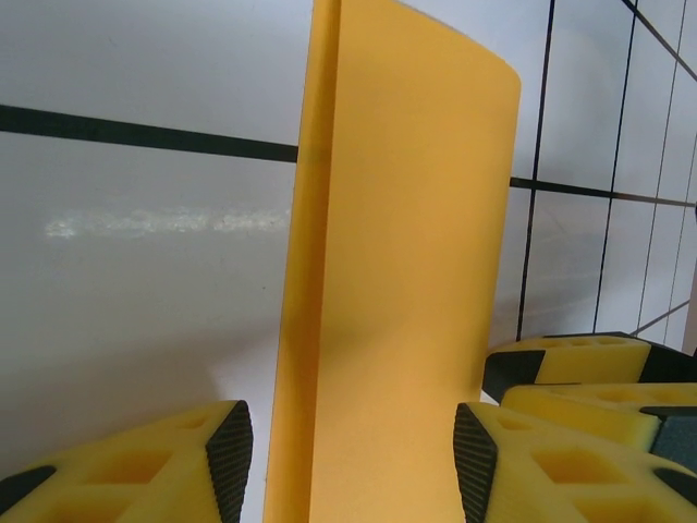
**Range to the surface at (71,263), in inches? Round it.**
3 inches.

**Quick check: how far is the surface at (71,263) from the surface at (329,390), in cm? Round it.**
Somewhere around 7 centimeters.

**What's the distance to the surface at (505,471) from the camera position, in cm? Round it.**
6 centimeters from the camera.

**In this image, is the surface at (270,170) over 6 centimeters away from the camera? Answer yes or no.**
yes

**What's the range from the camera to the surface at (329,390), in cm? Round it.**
It's 12 centimeters away.

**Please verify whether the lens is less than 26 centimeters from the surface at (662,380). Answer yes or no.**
yes

